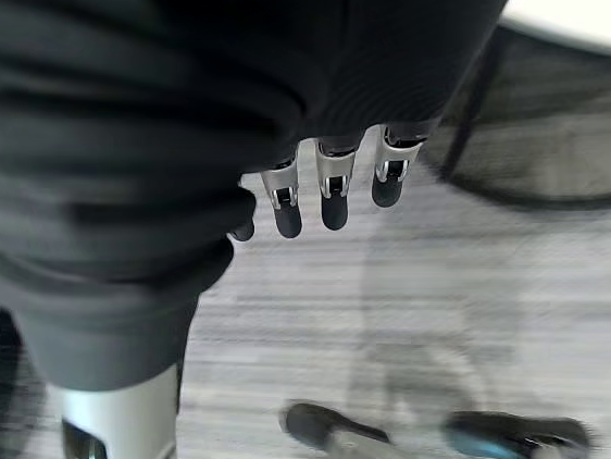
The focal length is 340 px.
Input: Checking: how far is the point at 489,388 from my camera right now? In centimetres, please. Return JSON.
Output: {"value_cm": 56}
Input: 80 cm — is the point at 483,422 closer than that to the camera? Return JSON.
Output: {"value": true}
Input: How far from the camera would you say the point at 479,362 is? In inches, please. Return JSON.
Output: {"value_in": 22}
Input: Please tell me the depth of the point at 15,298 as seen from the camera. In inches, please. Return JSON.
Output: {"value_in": 2}
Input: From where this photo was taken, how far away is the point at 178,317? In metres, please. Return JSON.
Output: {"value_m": 0.07}
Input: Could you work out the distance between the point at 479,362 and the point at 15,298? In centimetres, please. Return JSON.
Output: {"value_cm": 65}
